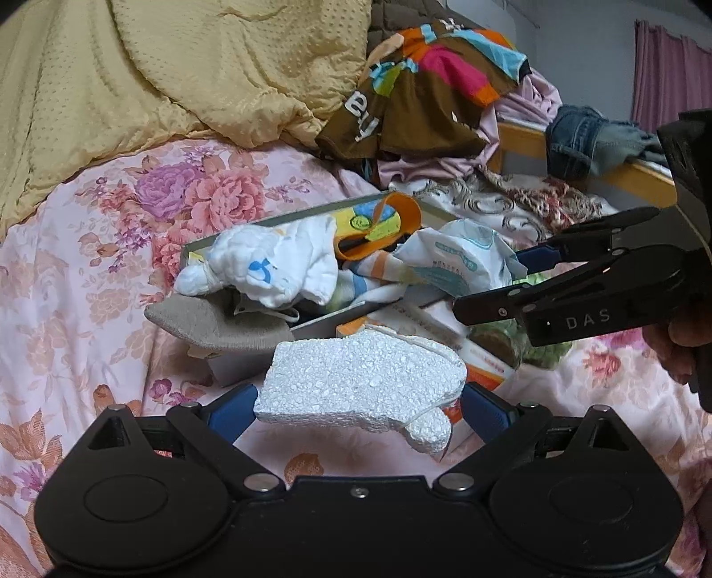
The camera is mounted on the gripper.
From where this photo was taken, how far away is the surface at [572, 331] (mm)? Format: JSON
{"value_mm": 120}

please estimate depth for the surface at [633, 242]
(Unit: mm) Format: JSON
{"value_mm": 132}

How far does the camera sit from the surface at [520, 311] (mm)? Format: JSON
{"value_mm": 144}

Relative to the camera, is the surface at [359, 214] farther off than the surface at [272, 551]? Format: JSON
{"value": true}

